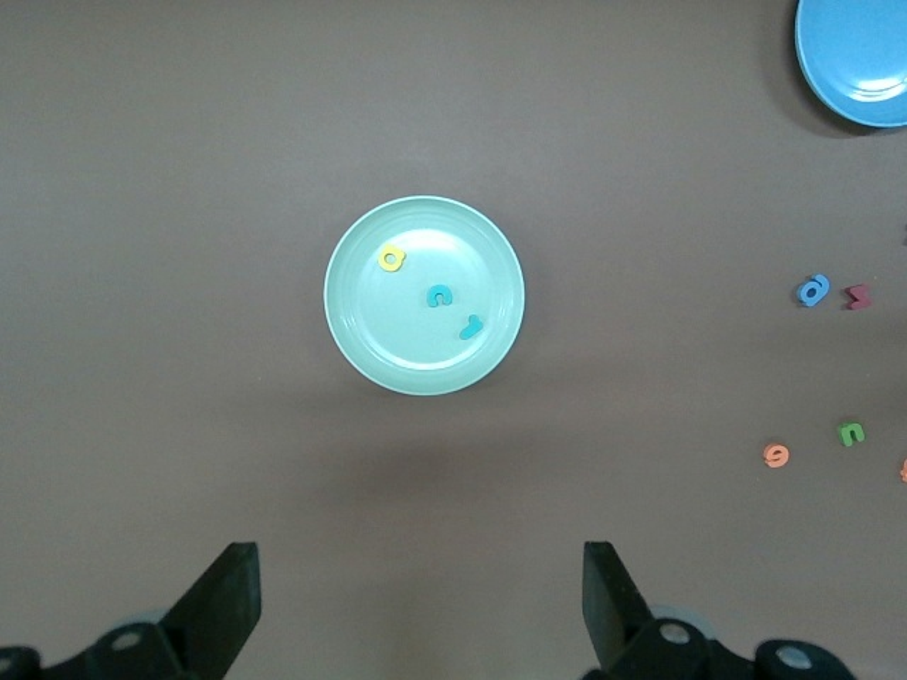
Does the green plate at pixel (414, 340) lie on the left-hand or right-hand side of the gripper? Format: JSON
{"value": "left"}
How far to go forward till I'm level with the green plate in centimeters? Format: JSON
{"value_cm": 40.4}
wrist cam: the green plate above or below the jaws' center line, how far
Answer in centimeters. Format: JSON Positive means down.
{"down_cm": -3.3}
